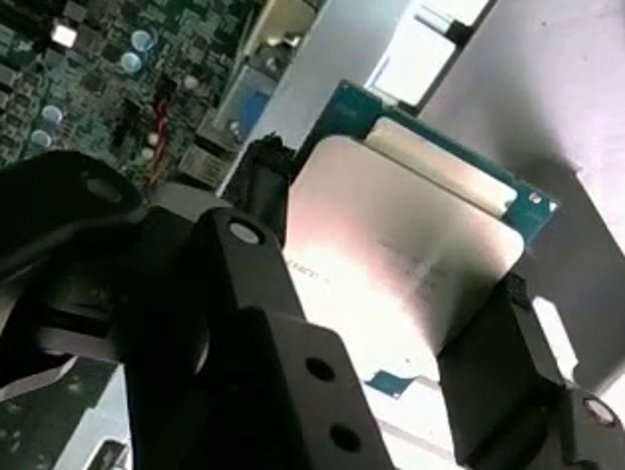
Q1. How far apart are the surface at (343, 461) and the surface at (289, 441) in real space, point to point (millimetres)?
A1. About 6 mm, straight-line.

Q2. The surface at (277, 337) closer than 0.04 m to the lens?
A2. No.

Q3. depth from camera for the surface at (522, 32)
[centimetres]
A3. Approximately 32.8 cm.

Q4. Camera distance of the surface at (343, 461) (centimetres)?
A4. The camera is 7.8 cm from the surface at (343, 461).

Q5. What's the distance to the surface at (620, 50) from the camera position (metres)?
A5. Roughly 0.331 m.

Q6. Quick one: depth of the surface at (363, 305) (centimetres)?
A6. Approximately 15.1 cm.

